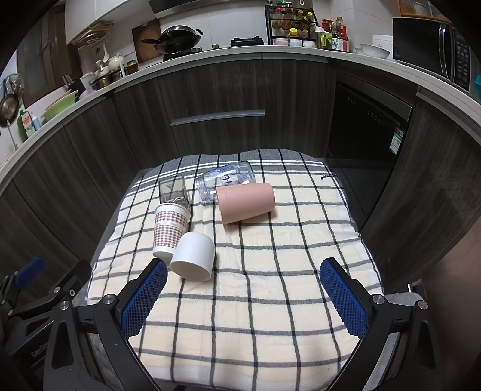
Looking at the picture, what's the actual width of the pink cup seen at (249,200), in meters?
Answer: around 0.065m
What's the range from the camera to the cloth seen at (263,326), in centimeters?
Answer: around 23.6cm
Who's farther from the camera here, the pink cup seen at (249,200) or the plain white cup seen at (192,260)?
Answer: the pink cup
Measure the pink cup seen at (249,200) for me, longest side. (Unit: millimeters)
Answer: around 107mm
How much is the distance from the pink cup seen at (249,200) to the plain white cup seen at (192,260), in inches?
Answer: around 6.0in
